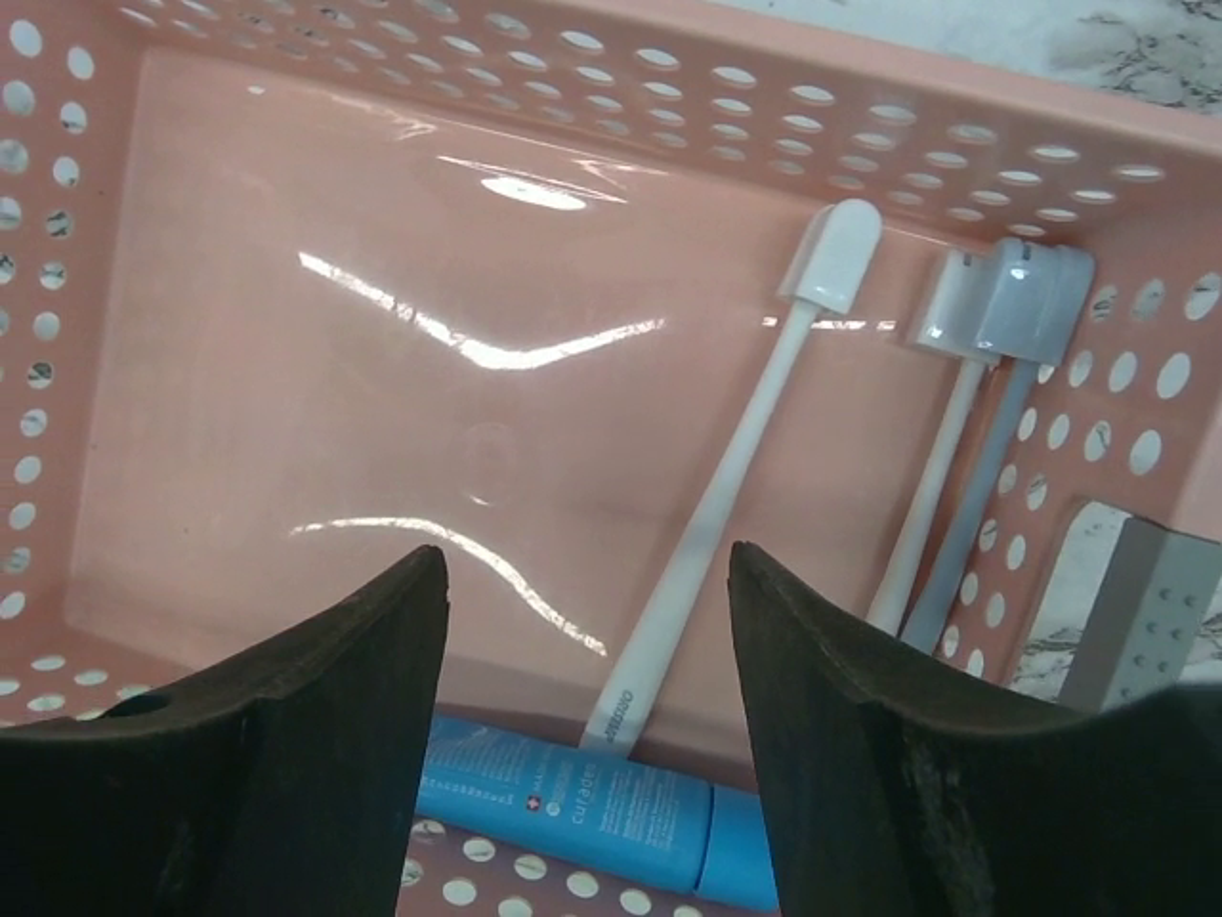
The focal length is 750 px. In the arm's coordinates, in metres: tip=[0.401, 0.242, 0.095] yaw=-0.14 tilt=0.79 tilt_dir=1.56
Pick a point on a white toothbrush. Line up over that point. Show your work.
White toothbrush: pixel (722, 482)
Spot straight below the gripper: (632, 507)
Offset right in the picture ~ 0.026 m
Offset up in the picture ~ 0.009 m
Picture right, in the arm's axes = (cos(yaw), sin(yaw)) = (cos(-0.14), sin(-0.14)) = (0.990, -0.140)
Picture up, in the arm's axes = (-sin(yaw), cos(yaw)) = (0.140, 0.990)
Move = offset right * picture right + offset up * picture up = 0.026 * (0.990, -0.140) + 0.009 * (0.140, 0.990) = (0.027, 0.005) m
Target = tip + move = (0.401, 0.242) + (0.027, 0.005) = (0.428, 0.247) m
Length of the move = sqrt(0.027**2 + 0.005**2) = 0.027 m
Lined up already (within 0.02 m)? 0.027 >= 0.02, so no
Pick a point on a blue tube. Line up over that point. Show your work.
Blue tube: pixel (573, 803)
Spot straight below the gripper: (632, 507)
Offset right in the picture ~ -0.013 m
Offset up in the picture ~ -0.075 m
Picture right, in the arm's axes = (cos(yaw), sin(yaw)) = (cos(-0.14), sin(-0.14)) = (0.990, -0.140)
Picture up, in the arm's axes = (-sin(yaw), cos(yaw)) = (0.140, 0.990)
Move = offset right * picture right + offset up * picture up = -0.013 * (0.990, -0.140) + (-0.075) * (0.140, 0.990) = (-0.023, -0.072) m
Target = tip + move = (0.401, 0.242) + (-0.023, -0.072) = (0.378, 0.170) m
Length of the move = sqrt((-0.023)**2 + (-0.072)**2) = 0.076 m
Lined up already (within 0.02 m)? 0.076 >= 0.02, so no
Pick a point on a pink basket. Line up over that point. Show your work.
Pink basket: pixel (573, 77)
Spot straight below the gripper: (632, 507)
Offset right in the picture ~ -0.004 m
Offset up in the picture ~ 0.101 m
Picture right, in the arm's axes = (cos(yaw), sin(yaw)) = (cos(-0.14), sin(-0.14)) = (0.990, -0.140)
Picture up, in the arm's axes = (-sin(yaw), cos(yaw)) = (0.140, 0.990)
Move = offset right * picture right + offset up * picture up = -0.004 * (0.990, -0.140) + 0.101 * (0.140, 0.990) = (0.010, 0.101) m
Target = tip + move = (0.401, 0.242) + (0.010, 0.101) = (0.411, 0.343) m
Length of the move = sqrt(0.010**2 + 0.101**2) = 0.101 m
Lined up already (within 0.02 m)? 0.101 >= 0.02, so no
